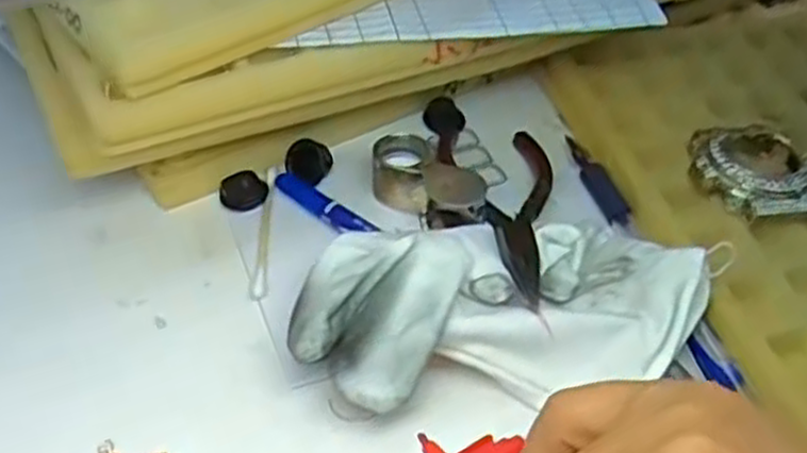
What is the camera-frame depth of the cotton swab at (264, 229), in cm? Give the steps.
Edge pixels: (269, 168), (257, 300)
Real size parallel to the image plane ≈ 5.2 cm
Apparent size = √((269 - 257)² + (300 - 168)²) = 133 px
Focal length ≈ 820 px
Depth = focal length × real size / apparent size = 820 × 5.2 / 133 = 32.1 cm
